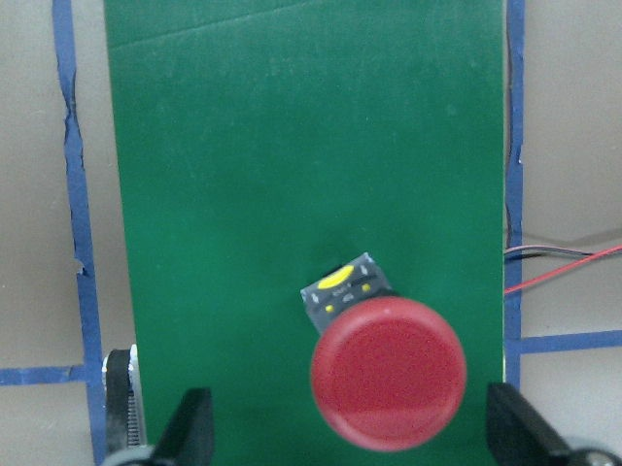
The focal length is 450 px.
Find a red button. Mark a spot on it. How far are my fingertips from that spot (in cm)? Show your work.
Where the fingertips would meet: at (346, 395), depth ~ 16.0 cm
Red button: at (390, 366), depth ~ 14.8 cm
Forward = object depth - fingertip depth = 14.8 - 16.0 = -1.2 cm
Right of the fingertips ~ 1.3 cm
Down from the fingertips ~ -1.4 cm
Straight-line distance = sqrt(forward**2 + right**2 + down**2) = sqrt((-1.2)**2 + 1.3**2 + (-1.4)**2) = 2.3 cm
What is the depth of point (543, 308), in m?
0.26
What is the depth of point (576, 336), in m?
0.26
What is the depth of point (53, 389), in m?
0.25
